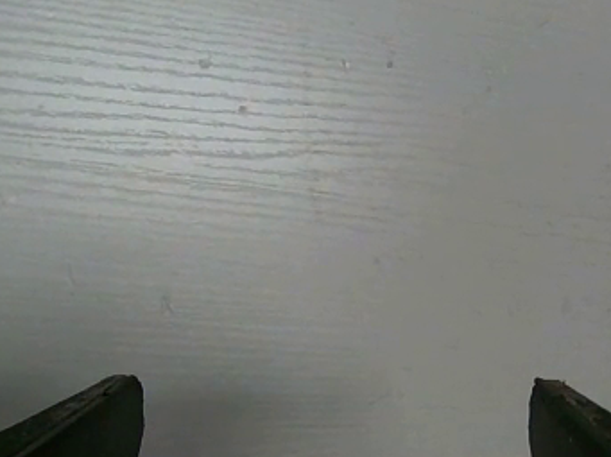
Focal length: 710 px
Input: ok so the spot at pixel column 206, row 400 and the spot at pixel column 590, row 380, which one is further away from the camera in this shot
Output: The spot at pixel column 590, row 380
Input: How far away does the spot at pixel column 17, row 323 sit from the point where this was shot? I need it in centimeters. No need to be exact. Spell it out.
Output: Twenty-three centimetres
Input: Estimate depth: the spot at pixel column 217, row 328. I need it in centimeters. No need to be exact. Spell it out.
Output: Twenty-five centimetres
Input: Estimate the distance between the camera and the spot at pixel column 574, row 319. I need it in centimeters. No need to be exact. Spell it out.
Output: Thirty centimetres
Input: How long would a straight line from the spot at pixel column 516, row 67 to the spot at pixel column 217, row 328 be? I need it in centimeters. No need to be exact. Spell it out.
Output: Sixteen centimetres
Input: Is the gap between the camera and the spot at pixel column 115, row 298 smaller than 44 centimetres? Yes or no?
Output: Yes
